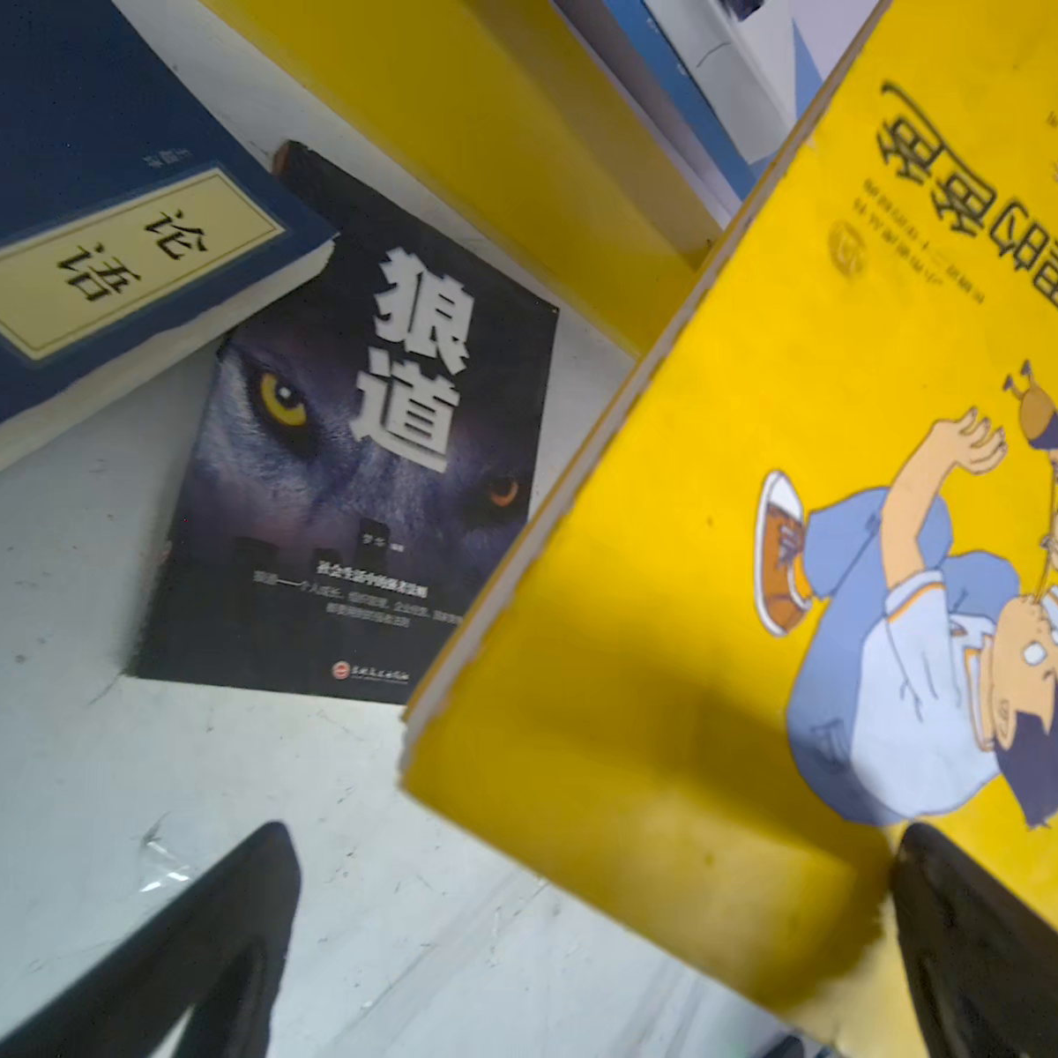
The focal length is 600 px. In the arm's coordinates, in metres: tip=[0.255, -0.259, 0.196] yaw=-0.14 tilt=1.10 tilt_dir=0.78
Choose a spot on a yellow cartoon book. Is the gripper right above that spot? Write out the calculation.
Yellow cartoon book: pixel (870, 459)
Spot straight below the gripper: (597, 865)
Offset right in the image: about 0.026 m
Offset up in the image: about 0.061 m
Image right, in the arm's axes = (cos(yaw), sin(yaw)) = (cos(-0.14), sin(-0.14)) = (0.990, -0.140)
Image up, in the arm's axes = (-sin(yaw), cos(yaw)) = (0.140, 0.990)
Move = offset right * image right + offset up * image up = 0.026 * (0.990, -0.140) + 0.061 * (0.140, 0.990) = (0.034, 0.057) m
Goal = tip + move = (0.255, -0.259) + (0.034, 0.057) = (0.289, -0.202) m
Length of the move = sqrt(0.034^2 + 0.057^2) = 0.066 m
Lined up (within 0.02 m)? 0.066 >= 0.02, so no
